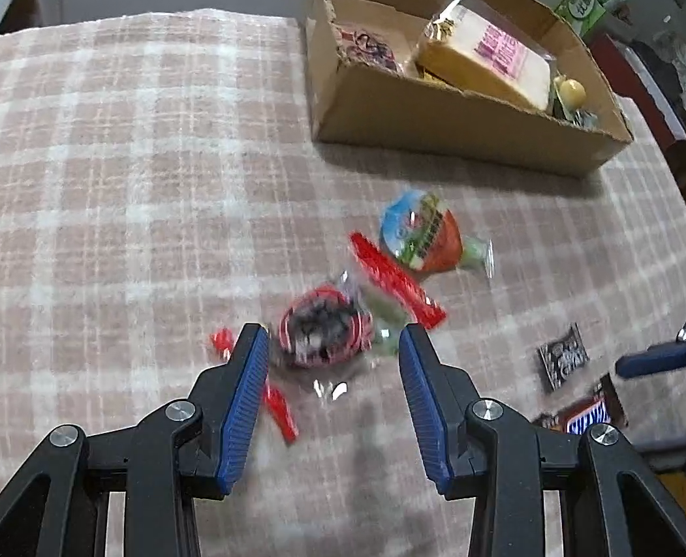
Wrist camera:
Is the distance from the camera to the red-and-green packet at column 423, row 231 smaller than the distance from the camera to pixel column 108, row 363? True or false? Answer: false
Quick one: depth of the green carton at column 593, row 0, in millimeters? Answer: ~629 mm
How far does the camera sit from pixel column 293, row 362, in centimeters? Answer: ~15.8 cm
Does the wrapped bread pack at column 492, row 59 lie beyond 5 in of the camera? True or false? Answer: true
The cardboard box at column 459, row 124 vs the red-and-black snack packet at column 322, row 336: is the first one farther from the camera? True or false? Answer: true
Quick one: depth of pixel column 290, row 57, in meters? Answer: ~0.237 m
